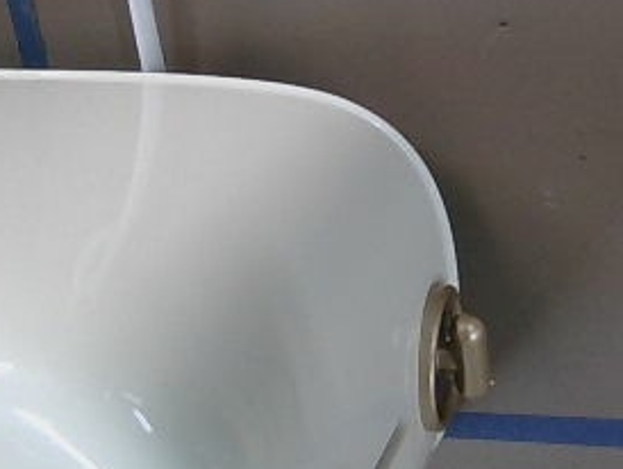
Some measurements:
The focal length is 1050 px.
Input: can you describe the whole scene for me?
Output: a big glossy white piece with a rounded corner fills much of the view, with a brass-coloured round fitting and knob on its right edge. it's over a dull grey-brown surface with strips of blue on it. a thin pale strip, maybe a cord, shows near the top.
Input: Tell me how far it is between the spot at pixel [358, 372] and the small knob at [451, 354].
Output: 4.9 cm.
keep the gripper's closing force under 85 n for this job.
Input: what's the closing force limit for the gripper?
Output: the closing force should stay under 85 n.
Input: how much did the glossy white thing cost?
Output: can't tell from the photo
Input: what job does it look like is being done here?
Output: it's not certain, but it may be reaching for or turning the metal knob on the side of the white piece.
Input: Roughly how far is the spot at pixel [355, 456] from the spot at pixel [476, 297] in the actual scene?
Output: 10.2 cm.
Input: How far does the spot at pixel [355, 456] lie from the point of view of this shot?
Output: 23.0 cm.
